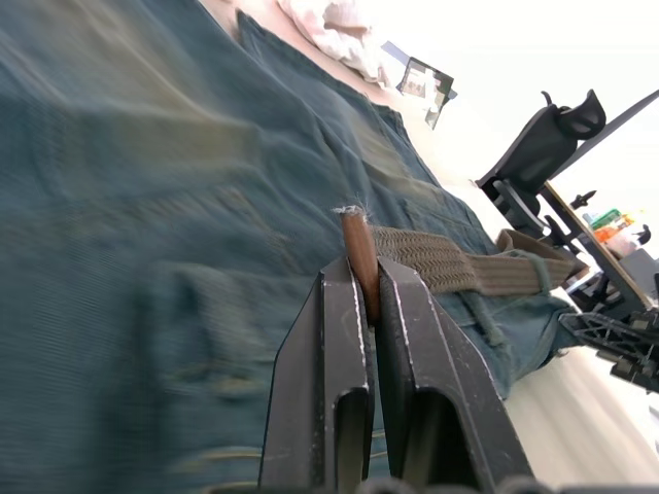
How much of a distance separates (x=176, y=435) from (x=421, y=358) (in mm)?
95

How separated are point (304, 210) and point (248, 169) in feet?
0.139

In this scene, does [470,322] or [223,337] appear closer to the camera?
[223,337]

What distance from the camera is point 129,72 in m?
0.230

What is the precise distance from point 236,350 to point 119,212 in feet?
0.243

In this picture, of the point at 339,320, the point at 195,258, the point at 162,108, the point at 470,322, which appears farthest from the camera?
the point at 470,322

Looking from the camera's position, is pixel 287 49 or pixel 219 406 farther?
pixel 287 49

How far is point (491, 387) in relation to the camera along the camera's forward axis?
0.063m

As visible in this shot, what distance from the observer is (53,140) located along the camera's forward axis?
16.3 cm

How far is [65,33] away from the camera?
0.702 feet

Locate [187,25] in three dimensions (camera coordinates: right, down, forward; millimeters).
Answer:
(-113, -177, 322)

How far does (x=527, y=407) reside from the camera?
30.4 centimetres

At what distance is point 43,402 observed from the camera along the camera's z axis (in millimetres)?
107

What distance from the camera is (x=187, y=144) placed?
222mm

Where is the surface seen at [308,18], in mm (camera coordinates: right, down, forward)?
(-28, -310, 546)

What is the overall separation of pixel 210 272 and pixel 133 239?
0.033 meters

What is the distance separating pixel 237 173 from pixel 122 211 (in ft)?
0.266

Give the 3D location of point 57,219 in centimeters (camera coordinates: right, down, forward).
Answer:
(-9.9, -1.0, 14.6)

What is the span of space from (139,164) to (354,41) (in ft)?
1.656

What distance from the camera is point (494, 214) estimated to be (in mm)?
661

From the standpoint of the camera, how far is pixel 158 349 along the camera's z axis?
0.136m

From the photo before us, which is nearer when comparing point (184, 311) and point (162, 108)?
point (184, 311)

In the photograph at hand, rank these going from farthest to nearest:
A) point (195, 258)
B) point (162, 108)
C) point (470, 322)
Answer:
point (470, 322) → point (162, 108) → point (195, 258)
